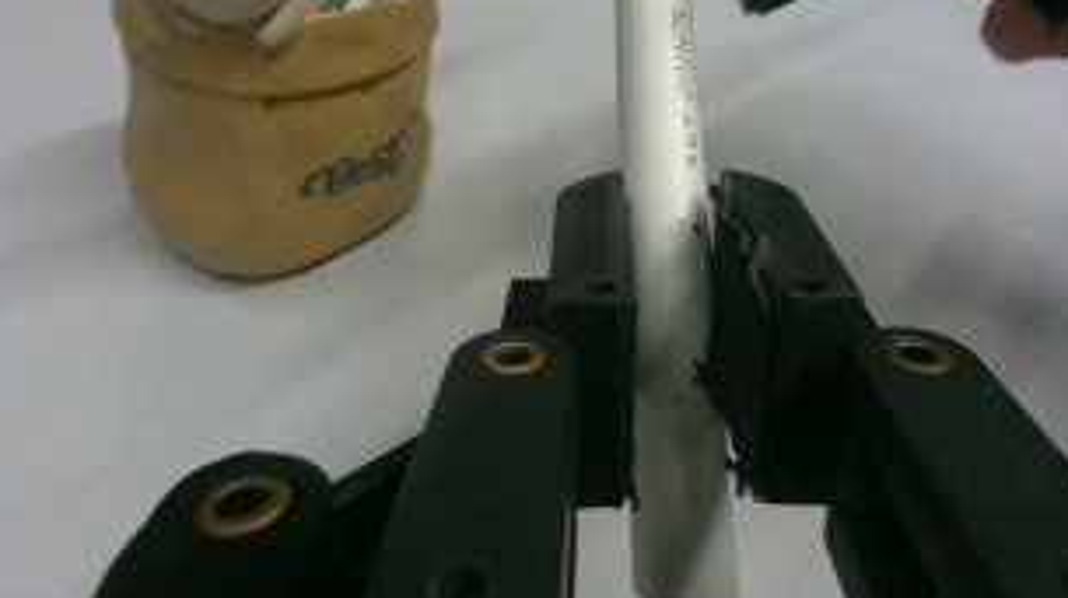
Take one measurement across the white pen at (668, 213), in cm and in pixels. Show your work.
True size: about 1.0 cm
Edges: (630, 215), (714, 211)
Size in the image = sqrt((714 - 630)^2 + (215 - 211)^2) = 84 px
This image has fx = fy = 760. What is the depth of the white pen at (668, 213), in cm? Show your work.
Depth = focal length * true size / size in the image = 760 * 1.0 / 84 = 9.0 cm
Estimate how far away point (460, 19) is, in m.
0.34
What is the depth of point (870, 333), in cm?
7.4
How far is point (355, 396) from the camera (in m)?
0.19
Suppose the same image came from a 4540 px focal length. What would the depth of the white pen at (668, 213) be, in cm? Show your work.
Depth = focal length * true size / size in the image = 4540 * 1.0 / 84 = 54.0 cm
